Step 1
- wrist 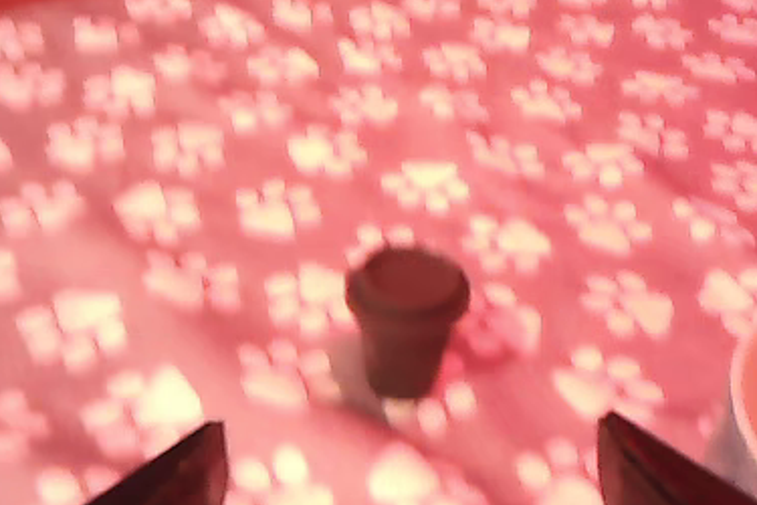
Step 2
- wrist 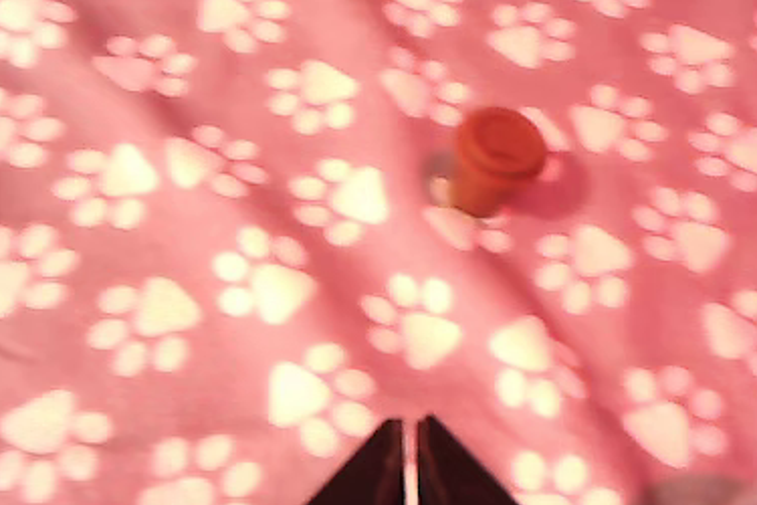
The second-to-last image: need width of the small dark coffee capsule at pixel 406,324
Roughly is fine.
28 mm
